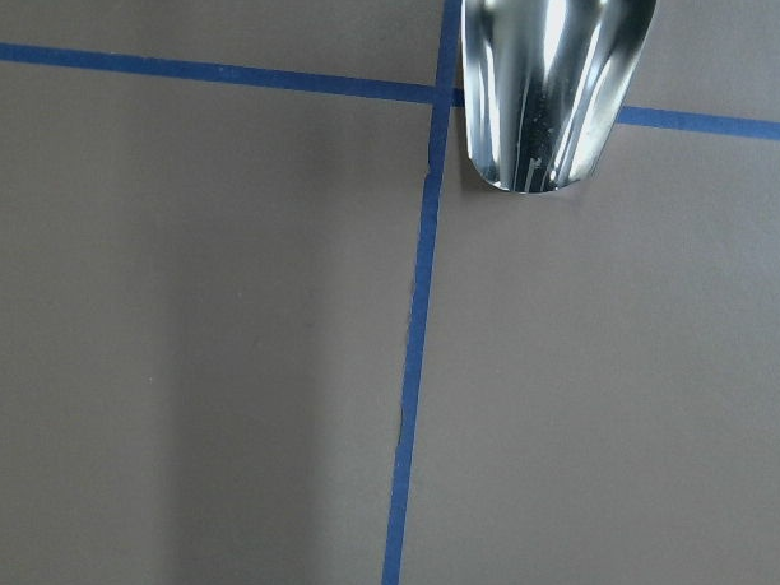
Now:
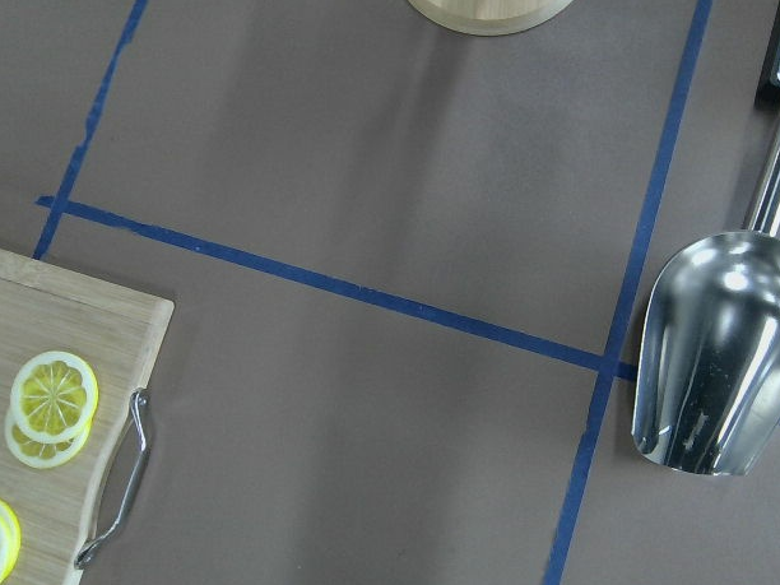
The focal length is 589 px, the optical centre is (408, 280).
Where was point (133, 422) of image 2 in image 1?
out of view
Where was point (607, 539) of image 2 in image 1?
[466, 279]
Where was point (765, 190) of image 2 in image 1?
out of view
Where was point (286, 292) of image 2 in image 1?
[58, 82]
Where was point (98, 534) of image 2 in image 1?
out of view
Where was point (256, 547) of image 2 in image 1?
[100, 369]
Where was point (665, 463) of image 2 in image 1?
[512, 188]
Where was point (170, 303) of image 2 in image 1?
out of view
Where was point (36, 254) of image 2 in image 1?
out of view
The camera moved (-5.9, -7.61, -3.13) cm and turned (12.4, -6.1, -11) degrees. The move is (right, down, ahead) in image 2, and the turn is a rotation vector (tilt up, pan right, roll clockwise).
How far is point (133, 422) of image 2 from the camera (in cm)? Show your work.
In image 1: out of view, so can't triangulate
Depth ≈ 39.2 cm
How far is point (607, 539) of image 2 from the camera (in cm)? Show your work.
In image 1: (466, 279)
Lens distortion: small
Without the rotation = (466, 279) rotated by (-12.4, 6.1, 11) degrees = (519, 427)
Parallax in y = 427 − 539 = -112 px
Pixels from centre = 427 − 280 = 147 px
Depth = (focal length × move down − pixels from centre × move ahead) / parallax = (589 × (-7.61) − 147 × (-3.13)) / (-112) = (-4482.29 − (-460.11)) / (-112) = -4022.18 / (-112) = 35.9 cm
